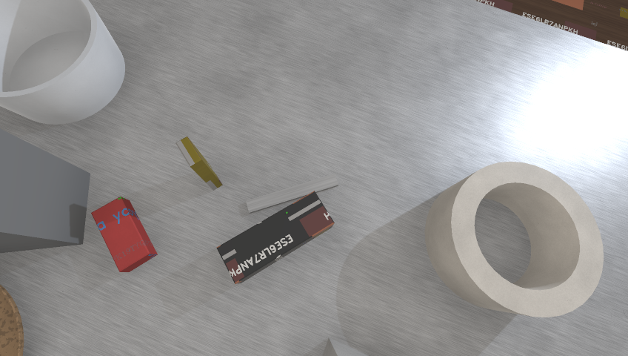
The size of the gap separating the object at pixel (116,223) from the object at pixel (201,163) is 62 mm.
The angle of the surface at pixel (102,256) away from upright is 90 deg.
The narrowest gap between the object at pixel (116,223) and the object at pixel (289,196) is 79 mm.
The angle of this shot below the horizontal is 72 deg.
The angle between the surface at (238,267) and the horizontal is 0 deg.
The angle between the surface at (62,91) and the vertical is 4 deg.
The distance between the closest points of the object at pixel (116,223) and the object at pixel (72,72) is 91 mm.
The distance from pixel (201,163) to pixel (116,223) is 92 mm.
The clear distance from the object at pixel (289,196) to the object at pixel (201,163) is 26 mm.
